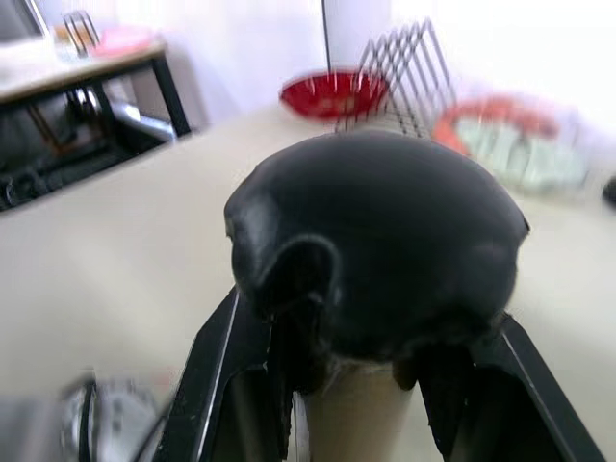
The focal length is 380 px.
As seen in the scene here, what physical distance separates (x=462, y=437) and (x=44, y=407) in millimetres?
272

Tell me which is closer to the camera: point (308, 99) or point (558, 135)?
point (558, 135)

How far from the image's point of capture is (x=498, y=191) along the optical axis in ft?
0.218

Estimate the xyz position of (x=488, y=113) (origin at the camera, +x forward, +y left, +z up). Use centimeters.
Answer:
(56.7, -27.2, 17.5)

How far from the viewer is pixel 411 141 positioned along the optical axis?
6.8cm

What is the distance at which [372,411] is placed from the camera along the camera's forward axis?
0.253 ft

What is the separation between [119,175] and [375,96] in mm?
495

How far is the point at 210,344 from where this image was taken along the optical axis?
64mm

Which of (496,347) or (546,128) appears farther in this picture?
(546,128)

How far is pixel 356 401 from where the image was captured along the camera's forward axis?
7.4 cm

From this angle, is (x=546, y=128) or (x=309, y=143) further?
(x=546, y=128)

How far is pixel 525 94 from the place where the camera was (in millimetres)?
641

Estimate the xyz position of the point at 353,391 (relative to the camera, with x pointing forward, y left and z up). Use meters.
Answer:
(0.072, -0.009, -0.031)

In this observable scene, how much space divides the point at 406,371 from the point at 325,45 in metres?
0.997

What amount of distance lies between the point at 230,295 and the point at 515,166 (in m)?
0.512

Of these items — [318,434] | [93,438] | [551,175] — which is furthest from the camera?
[551,175]

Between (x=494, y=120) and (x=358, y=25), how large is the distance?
436 mm

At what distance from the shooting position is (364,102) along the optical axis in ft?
2.251

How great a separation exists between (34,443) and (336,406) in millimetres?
242

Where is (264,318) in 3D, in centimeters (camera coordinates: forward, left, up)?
(6.6, 0.8, -1.6)

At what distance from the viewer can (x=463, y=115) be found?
1.906ft

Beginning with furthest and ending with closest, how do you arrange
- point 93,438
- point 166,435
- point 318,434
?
point 93,438, point 318,434, point 166,435

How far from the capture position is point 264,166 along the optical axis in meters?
0.066
